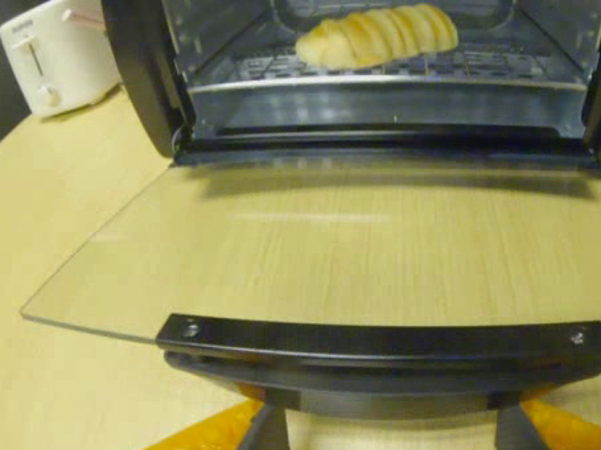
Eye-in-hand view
| pixel (252,269) to pixel (423,375) depth separation | 12 centimetres |
| which farther pixel (338,393) or the white toaster at (60,48) | the white toaster at (60,48) |
| range to pixel (234,429) | 12 centimetres |
| direct distance pixel (423,375)–the white toaster at (60,48) | 49 centimetres |
| deeper of pixel (32,277) and pixel (588,409) | pixel (32,277) |
| estimated depth of pixel (139,263) | 26 centimetres |
| est. distance pixel (588,409) to pixel (139,263) | 26 centimetres |
| real distance pixel (338,393) to pixel (234,429) | 4 centimetres |
